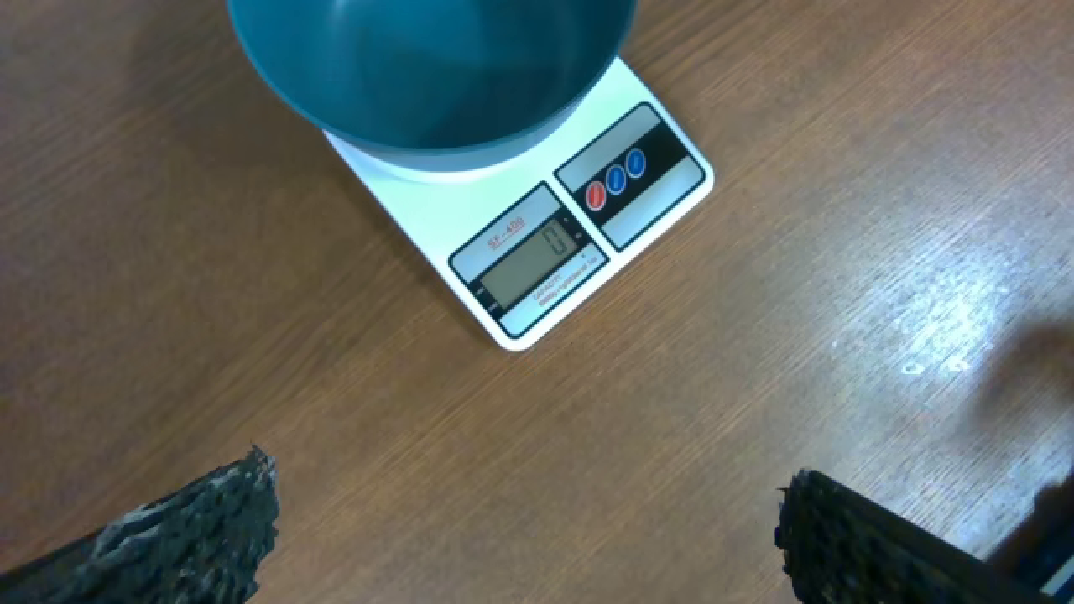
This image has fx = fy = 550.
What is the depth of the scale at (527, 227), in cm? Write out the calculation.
Real span ≈ 15.3 cm
Edge pixels: (419, 247), (632, 71)
Apparent span = √((632 - 419)² + (247 - 71)²) = 276 px
Depth = focal length · real span / apparent span = 550 · 15.3 / 276 = 30.5 cm
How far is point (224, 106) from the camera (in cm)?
31.6
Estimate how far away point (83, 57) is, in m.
0.319
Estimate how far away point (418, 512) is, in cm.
28.7
